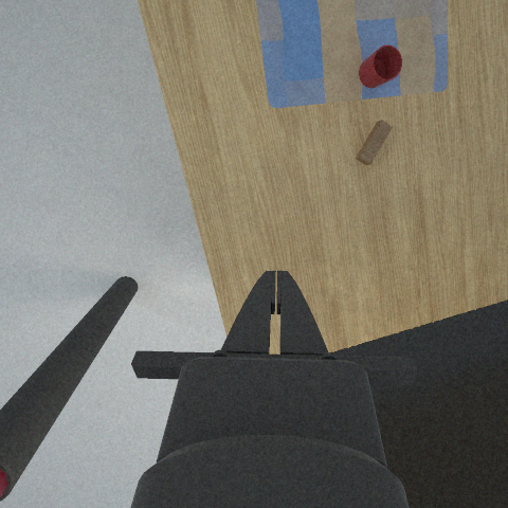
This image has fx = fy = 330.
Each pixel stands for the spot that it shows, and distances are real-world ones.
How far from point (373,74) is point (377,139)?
9 cm.

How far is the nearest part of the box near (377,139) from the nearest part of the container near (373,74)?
5 cm.

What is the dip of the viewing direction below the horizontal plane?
75 degrees.

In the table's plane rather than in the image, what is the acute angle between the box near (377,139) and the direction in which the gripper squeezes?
61 degrees.

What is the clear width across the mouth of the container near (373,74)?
4 cm.

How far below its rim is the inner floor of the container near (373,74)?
4 cm.

